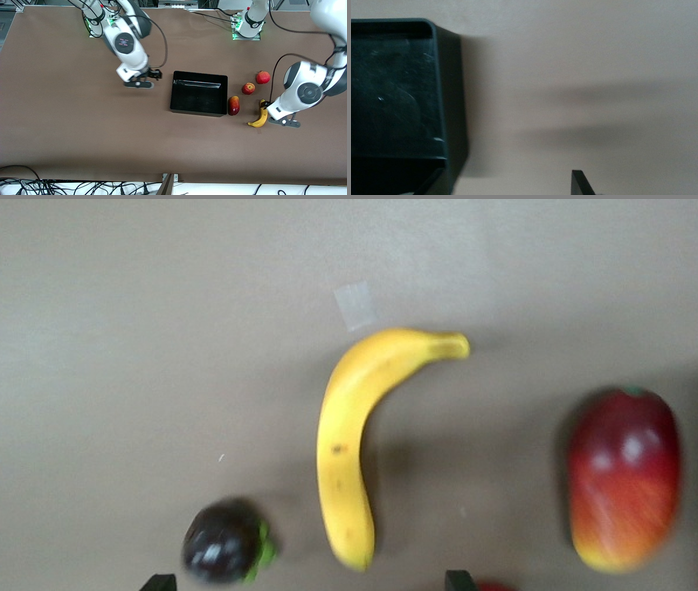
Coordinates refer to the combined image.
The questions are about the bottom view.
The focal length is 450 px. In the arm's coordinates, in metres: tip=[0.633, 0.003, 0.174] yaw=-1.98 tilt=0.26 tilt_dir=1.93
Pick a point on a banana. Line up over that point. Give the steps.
Banana: at (351, 442)
Spot straight below the gripper: (374, 428)
Gap right in the image ≈ -0.012 m
Gap up in the image ≈ 0.000 m
Image right, in the arm's axes = (cos(yaw), sin(yaw)) = (cos(-1.98), sin(-1.98)) = (-0.398, -0.917)
Image up, in the arm's axes = (-sin(yaw), cos(yaw)) = (0.917, -0.398)
Move = gap right · image right + gap up · image up = -0.012 · (-0.398, -0.917) + 0.000 · (0.917, -0.398) = (0.005, 0.011) m
New position = tip + move = (0.633, 0.003) + (0.005, 0.011) = (0.638, 0.014) m
Distance to move = √(0.005² + 0.011²) = 0.012 m
Lined up before moving (within 0.02 m)? 0.012 < 0.02, so yes
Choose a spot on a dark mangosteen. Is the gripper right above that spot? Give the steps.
Dark mangosteen: at (226, 540)
Spot straight below the gripper: (374, 428)
Gap right in the image ≈ -0.104 m
Gap up in the image ≈ -0.075 m
Image right, in the arm's axes = (cos(yaw), sin(yaw)) = (cos(-1.98), sin(-1.98)) = (-0.398, -0.917)
Image up, in the arm's axes = (-sin(yaw), cos(yaw)) = (0.917, -0.398)
Move = gap right · image right + gap up · image up = -0.104 · (-0.398, -0.917) + (-0.075) · (0.917, -0.398) = (-0.027, 0.125) m
New position = tip + move = (0.633, 0.003) + (-0.027, 0.125) = (0.606, 0.128) m
Distance to move = √((-0.027)² + 0.125²) = 0.128 m
Lined up (within 0.02 m)? 0.128 ≥ 0.02, so no
